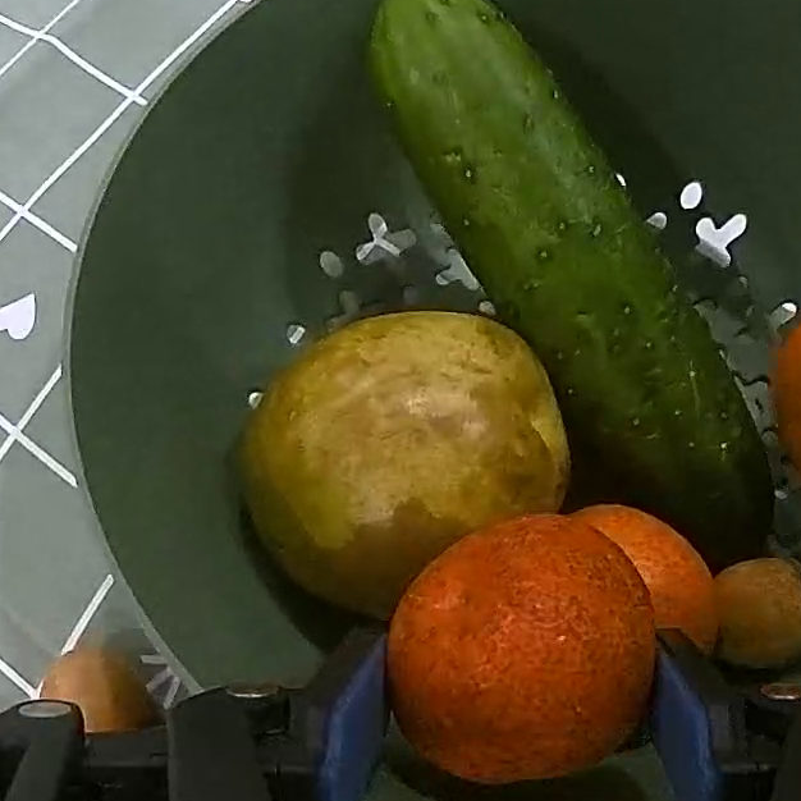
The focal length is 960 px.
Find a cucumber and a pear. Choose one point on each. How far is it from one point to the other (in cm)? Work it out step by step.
Cucumber: pixel (562, 251), depth ≈ 18.8 cm
Pear: pixel (402, 456), depth ≈ 16.8 cm
Gap across the image ≈ 4.9 cm
Depth gap = 18.8 - 16.8 = 2.0 cm
Straight-line distance = sqrt(gap across the image^2 + depth gap^2) = sqrt(4.9^2 + 2.0^2) = 5.3 cm
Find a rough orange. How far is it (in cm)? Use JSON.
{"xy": [523, 648], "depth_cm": 13.0}
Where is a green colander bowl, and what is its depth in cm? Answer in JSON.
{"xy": [779, 8], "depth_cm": 20.0}
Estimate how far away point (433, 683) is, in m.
0.13
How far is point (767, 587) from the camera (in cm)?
19.9
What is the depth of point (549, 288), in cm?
19.0
